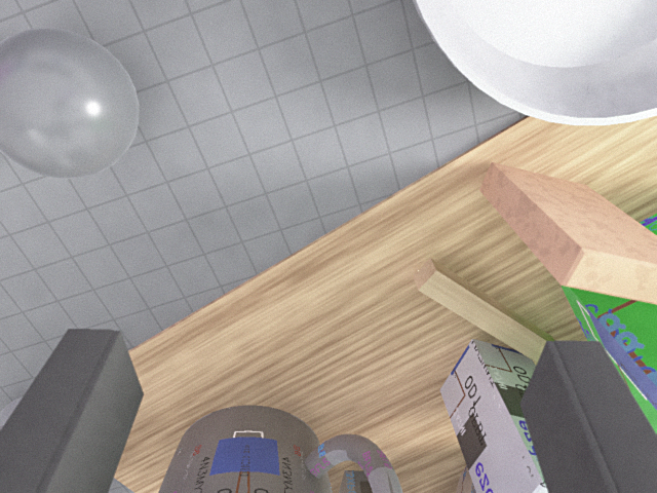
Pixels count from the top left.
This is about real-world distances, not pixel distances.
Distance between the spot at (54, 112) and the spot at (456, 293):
14 centimeters
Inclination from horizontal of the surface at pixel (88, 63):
65 degrees
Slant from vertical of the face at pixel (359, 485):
0 degrees
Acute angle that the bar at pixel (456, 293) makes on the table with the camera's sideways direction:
36 degrees
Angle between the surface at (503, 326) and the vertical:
90 degrees
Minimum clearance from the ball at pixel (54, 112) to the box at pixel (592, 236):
11 centimeters
